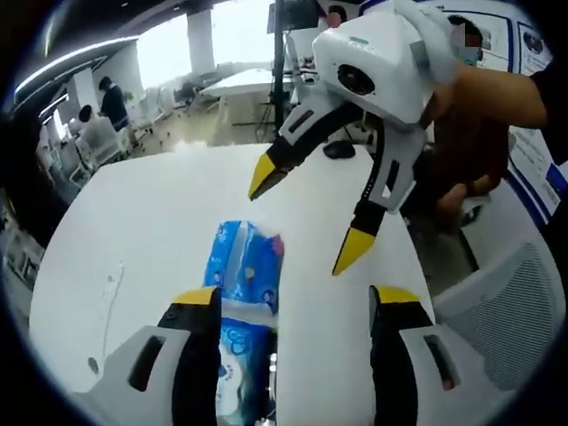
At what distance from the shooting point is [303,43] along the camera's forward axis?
104.73 inches

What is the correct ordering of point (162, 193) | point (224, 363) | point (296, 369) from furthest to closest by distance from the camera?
point (162, 193), point (296, 369), point (224, 363)

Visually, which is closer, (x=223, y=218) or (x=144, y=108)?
(x=223, y=218)

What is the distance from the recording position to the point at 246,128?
95.75 inches

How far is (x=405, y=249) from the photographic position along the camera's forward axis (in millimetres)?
296

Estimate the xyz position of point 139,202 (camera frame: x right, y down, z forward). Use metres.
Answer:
(-0.388, -0.023, 0.405)

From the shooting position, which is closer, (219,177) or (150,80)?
(219,177)

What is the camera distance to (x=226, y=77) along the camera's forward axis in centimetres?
326.1

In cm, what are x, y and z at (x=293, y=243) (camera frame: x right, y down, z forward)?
(1.7, 5.1, 32.2)

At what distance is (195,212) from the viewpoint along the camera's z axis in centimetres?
37.5

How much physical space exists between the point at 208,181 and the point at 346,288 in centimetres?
38.6

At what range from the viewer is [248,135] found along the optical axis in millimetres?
2258

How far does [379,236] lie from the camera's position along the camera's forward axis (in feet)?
1.054

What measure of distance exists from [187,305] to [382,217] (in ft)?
0.443

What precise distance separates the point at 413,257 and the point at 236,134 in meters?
2.448

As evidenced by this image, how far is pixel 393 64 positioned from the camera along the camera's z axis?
5.4 cm

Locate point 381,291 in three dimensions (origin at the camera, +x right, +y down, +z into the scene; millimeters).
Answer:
(58, 48, 97)

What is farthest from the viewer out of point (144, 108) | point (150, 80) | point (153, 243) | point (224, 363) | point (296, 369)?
point (150, 80)

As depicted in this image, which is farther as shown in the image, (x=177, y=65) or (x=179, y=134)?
(x=177, y=65)

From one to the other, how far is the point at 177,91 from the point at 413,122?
4557 millimetres

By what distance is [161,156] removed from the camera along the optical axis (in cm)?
56.6

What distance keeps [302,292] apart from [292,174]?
281 mm

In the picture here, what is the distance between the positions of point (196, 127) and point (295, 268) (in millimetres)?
3159
